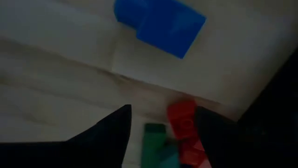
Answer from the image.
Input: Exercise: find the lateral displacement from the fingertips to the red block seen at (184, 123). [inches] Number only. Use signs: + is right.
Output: +1.0
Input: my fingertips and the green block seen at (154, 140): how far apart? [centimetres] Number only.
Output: 8.5
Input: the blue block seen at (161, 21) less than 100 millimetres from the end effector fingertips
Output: Yes
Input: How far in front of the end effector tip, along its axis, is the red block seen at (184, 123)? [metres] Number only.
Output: 0.042
